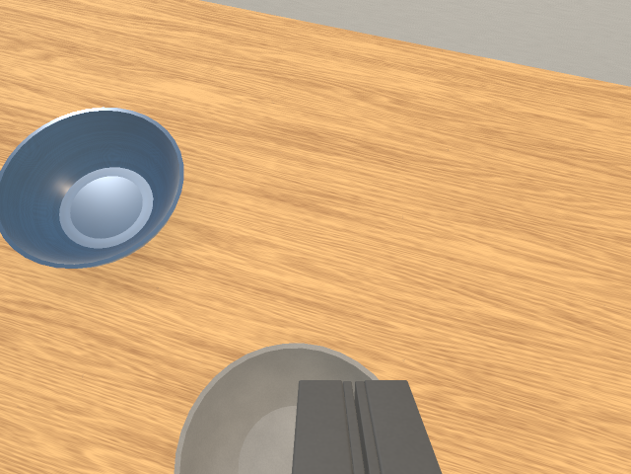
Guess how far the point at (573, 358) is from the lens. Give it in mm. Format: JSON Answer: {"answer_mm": 338}
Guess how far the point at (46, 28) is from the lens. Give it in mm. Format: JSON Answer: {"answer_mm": 464}
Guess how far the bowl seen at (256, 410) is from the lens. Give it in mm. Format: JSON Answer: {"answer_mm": 310}
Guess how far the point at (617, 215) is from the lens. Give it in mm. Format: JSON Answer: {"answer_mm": 387}
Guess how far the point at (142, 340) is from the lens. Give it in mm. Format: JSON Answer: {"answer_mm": 335}
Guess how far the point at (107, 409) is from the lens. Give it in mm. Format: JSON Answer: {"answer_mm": 315}
